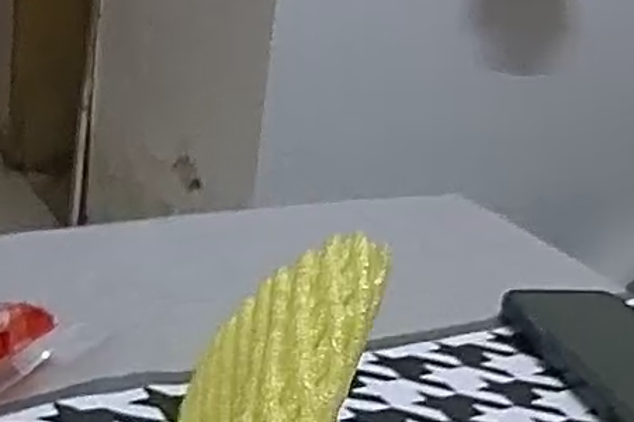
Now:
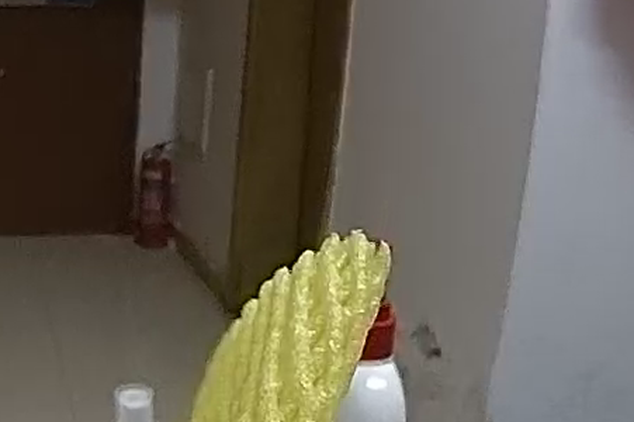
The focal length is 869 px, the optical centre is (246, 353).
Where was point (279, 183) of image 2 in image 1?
[60, 29]
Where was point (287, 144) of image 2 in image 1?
out of view
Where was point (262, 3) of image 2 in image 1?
out of view
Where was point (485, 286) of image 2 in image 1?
[241, 104]
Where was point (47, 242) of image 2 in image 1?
out of view
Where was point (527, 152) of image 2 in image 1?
out of view
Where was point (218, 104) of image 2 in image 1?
out of view
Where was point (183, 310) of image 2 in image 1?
out of view
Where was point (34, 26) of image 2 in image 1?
out of view
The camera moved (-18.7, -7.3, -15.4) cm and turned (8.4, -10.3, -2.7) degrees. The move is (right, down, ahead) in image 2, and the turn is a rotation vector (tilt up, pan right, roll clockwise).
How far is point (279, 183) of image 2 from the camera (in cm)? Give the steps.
In image 1: (60, 29)
Lens distortion: too large to triangulate
Depth by eye ≈ 289.3 cm
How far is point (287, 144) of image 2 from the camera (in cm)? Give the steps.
In image 1: out of view, so can't triangulate
Depth by eye ≈ 284.1 cm
